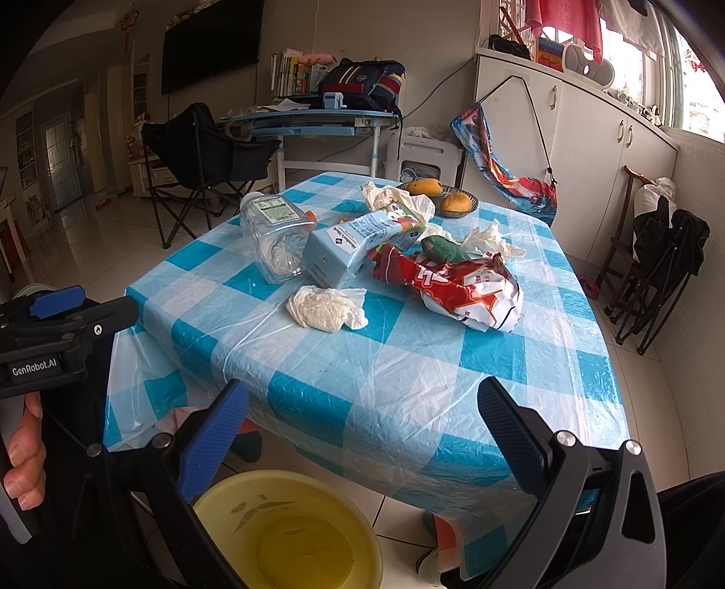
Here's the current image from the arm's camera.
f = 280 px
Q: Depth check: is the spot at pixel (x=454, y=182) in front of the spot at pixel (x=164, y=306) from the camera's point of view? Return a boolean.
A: False
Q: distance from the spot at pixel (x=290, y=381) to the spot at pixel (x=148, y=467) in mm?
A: Approx. 118 millimetres
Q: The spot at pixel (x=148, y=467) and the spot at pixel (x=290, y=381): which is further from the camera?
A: The spot at pixel (x=290, y=381)
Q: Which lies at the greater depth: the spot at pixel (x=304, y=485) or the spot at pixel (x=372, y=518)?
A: The spot at pixel (x=372, y=518)
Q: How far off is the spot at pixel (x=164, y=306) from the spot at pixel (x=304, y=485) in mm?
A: Approx. 245 millimetres
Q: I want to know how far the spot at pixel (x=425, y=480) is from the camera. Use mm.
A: Approx. 166 millimetres
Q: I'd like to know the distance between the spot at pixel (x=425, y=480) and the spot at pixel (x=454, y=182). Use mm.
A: Approx. 1312 millimetres
